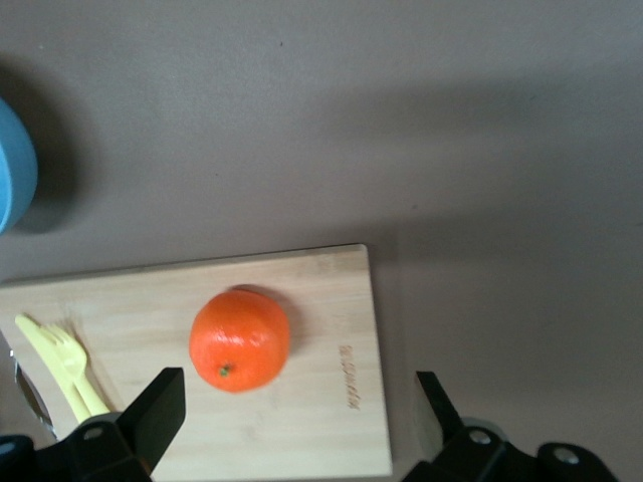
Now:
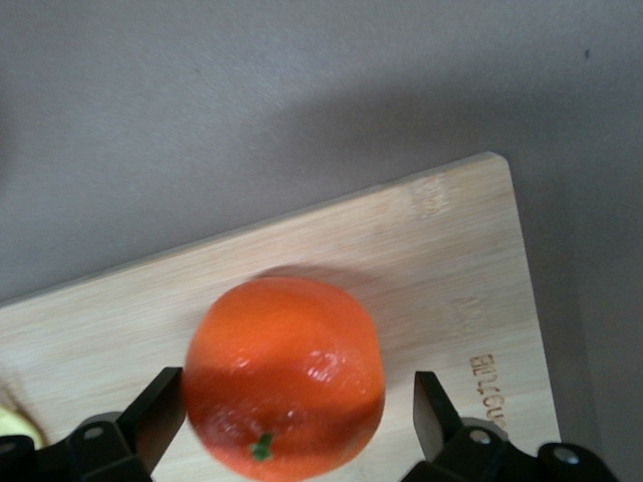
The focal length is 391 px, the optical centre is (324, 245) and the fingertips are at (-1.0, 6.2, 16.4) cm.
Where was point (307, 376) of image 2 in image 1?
[250, 343]
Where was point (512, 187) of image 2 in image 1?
[368, 265]
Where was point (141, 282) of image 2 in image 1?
[167, 279]
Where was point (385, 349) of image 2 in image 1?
[295, 335]
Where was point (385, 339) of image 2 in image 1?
[295, 330]
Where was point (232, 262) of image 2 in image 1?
[220, 277]
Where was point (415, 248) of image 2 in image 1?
[316, 287]
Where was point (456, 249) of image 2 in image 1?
[337, 291]
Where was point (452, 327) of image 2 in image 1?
[331, 329]
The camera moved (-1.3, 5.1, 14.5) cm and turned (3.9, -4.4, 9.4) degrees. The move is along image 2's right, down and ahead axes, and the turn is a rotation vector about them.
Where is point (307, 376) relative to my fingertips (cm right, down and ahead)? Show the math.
Same point in image 1: (250, 343)
Lens distortion: small
With the camera's turn undone = (250, 343) rotated by (-3.9, 4.4, -9.4) degrees = (299, 379)
Disparity in x = 299 − 307 = -8 px, too small to triangulate
Depth by eye ≈ 12.3 cm
Right of the camera = (x − centre x) × depth ÷ focal length = (307 − 324) × 12.3 ÷ 391 = -0.5 cm
Down from the camera = (y − centre y) × depth ÷ focal length = (376 − 245) × 12.3 ÷ 391 = 4.1 cm
From the fingertips = (right, down, depth) − fingertips = (-0.5, 4.1, 12.3) − (-1.0, 6.2, 16.4) = (0.5, -2.1, -4.1) cm
Would the fingertips close on that exact spot? no
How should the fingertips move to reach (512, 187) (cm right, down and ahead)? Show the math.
Same point in image 1: (368, 265)
Lens distortion: small
With the camera's turn undone = (368, 265) rotated by (-3.9, 4.4, -9.4) degrees = (404, 282)
Disparity in x = 404 − 512 = -108 px
Pixels from centre = 404 − 324 = 80 px
Depth = (focal length × move right − pixels from centre × move ahead) ÷ disparity = (391 × (-1.3) − 80 × 14.5) ÷ (-108) = (-508.3 − 1160) ÷ (-108) = -1668.3 ÷ (-108) = 15.4 cm
Right of the camera = (x − centre x) × depth ÷ focal length = (512 − 324) × 15.4 ÷ 391 = 7.4 cm
Down from the camera = (y − centre y) × depth ÷ focal length = (187 − 245) × 15.4 ÷ 391 = -2.3 cm
From the fingertips = (right, down, depth) − fingertips = (7.4, -2.3, 15.4) − (-1.0, 6.2, 16.4) = (8.4, -8.5, -1.0) cm
Would the fingertips close on that exact spot? no
